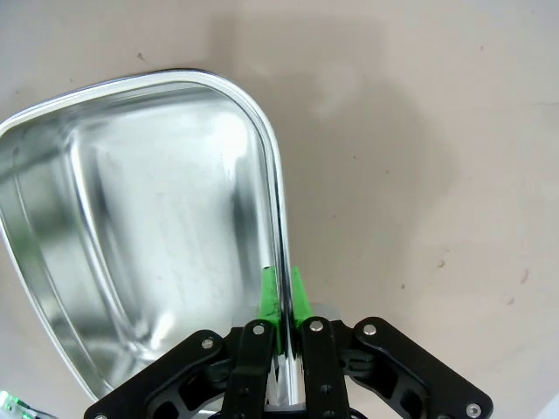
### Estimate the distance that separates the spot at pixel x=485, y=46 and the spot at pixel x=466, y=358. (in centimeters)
About 22.0 centimeters apart.

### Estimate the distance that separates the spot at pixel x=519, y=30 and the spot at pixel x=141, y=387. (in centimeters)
About 22.5 centimeters apart.

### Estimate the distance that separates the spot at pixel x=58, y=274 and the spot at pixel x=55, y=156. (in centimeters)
About 7.5 centimeters apart.

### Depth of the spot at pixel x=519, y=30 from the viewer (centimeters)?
About 11.1 centimeters.

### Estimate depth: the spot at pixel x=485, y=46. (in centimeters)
Its depth is about 11.8 centimeters.

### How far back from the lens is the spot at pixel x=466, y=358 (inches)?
The camera is 8.0 inches from the spot at pixel x=466, y=358.

